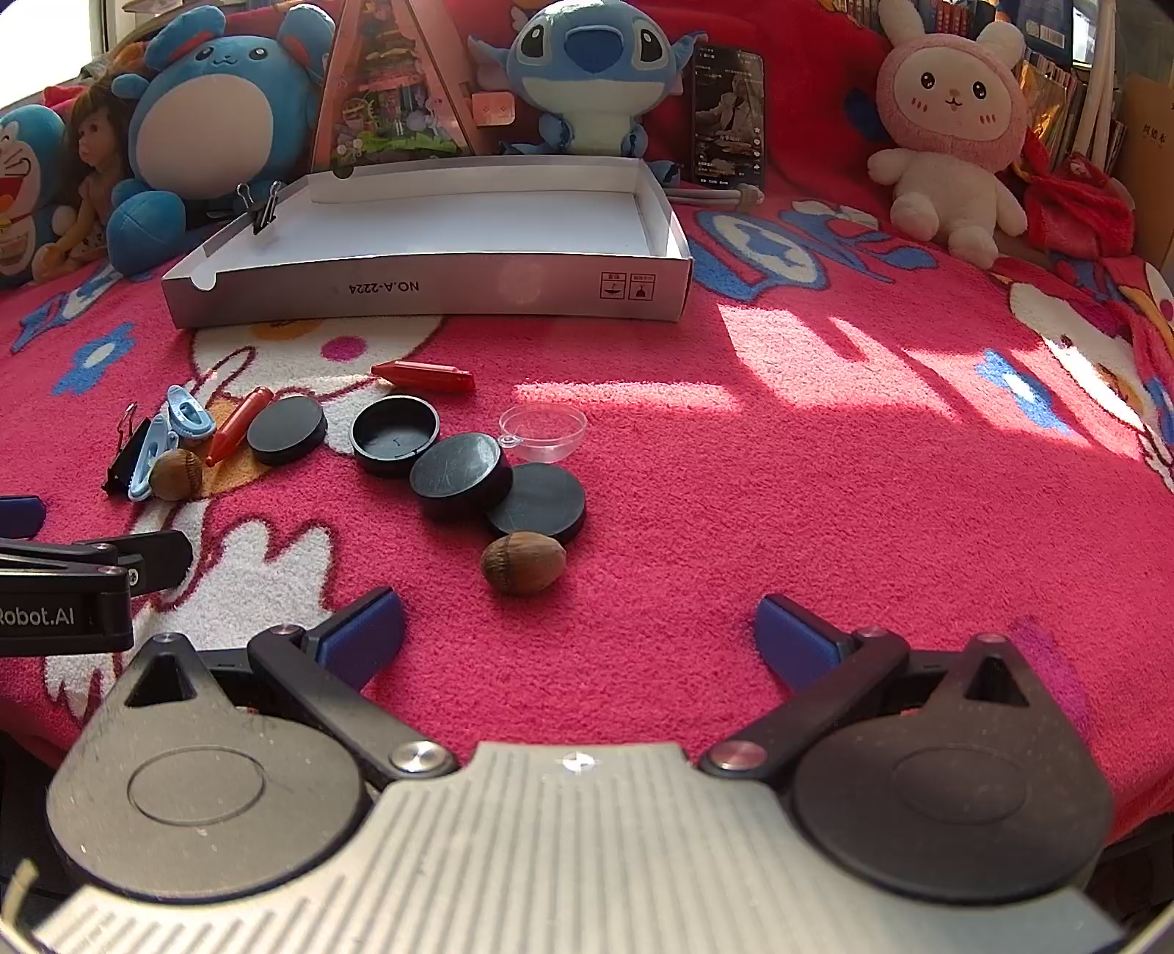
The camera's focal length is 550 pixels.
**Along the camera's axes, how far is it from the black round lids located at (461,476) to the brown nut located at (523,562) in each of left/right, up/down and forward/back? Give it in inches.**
right: 0.9in, down: 0.9in and back: 0.8in

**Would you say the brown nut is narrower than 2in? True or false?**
true

